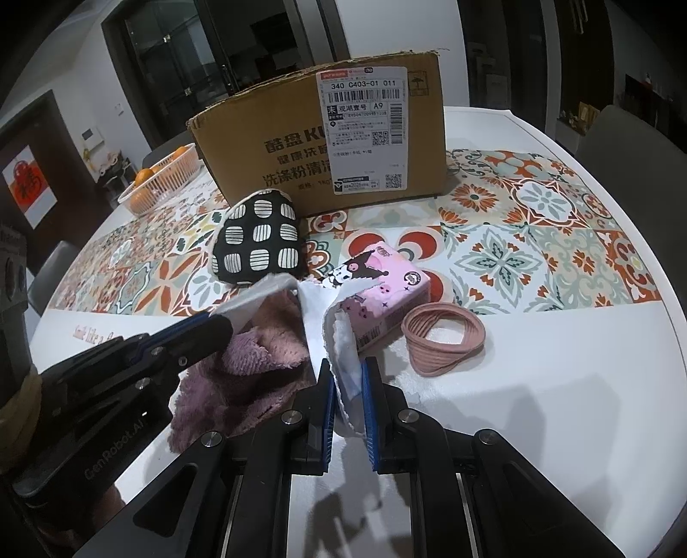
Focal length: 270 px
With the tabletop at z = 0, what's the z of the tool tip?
Roughly 3.2 centimetres
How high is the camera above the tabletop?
Roughly 15.4 centimetres
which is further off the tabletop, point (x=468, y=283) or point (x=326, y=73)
Point (x=326, y=73)
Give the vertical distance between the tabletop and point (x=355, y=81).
Roughly 13.1 centimetres
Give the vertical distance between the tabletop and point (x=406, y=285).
Roughly 2.7 centimetres
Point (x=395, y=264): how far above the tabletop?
Roughly 2.9 centimetres
